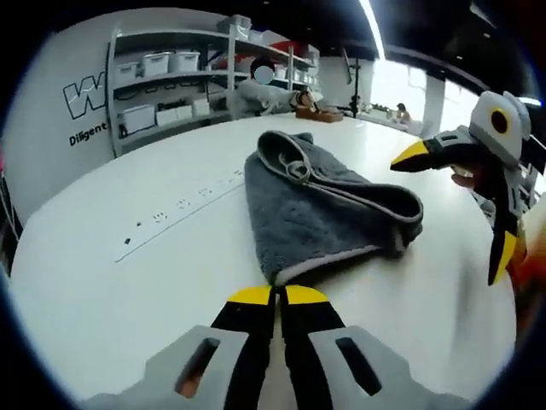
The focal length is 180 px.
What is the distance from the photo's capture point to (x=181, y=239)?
0.623 ft

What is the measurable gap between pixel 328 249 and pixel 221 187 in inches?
8.47

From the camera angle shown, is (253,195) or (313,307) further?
(253,195)

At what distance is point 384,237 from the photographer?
0.513 feet

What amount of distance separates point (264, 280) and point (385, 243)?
4.98 inches

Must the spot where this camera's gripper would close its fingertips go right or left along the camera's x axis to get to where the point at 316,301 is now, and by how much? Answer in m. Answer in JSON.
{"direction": "right", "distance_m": 0.023}

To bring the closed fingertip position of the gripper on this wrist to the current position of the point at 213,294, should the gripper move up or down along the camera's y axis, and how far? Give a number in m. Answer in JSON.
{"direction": "down", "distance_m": 0.028}

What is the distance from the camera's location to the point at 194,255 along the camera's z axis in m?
0.172

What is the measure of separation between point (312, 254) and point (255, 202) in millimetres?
79

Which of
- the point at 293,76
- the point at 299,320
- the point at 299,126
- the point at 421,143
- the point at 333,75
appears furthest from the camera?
the point at 333,75

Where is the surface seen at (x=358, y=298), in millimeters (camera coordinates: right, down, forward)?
(74, 84, 135)

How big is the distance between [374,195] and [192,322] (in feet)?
0.674

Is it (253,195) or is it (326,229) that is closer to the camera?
(326,229)

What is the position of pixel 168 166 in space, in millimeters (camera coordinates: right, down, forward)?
(-266, -96, 382)

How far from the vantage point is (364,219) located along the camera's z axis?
0.522ft

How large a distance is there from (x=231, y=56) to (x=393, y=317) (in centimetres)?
263.9

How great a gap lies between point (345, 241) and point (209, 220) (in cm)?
16.4

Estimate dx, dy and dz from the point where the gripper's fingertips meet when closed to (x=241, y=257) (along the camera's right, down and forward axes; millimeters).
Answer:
(-34, 3, 52)

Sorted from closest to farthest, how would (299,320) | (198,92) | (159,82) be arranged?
1. (299,320)
2. (159,82)
3. (198,92)

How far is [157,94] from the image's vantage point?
1660mm

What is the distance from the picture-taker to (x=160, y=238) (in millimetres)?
188

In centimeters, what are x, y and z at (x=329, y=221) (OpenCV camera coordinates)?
(5.0, 1.6, 16.5)

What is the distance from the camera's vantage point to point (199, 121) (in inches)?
89.66

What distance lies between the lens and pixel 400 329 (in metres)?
0.102

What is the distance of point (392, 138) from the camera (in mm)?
862

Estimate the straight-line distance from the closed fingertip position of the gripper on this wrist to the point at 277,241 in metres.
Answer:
0.028

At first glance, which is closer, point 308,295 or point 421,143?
point 308,295
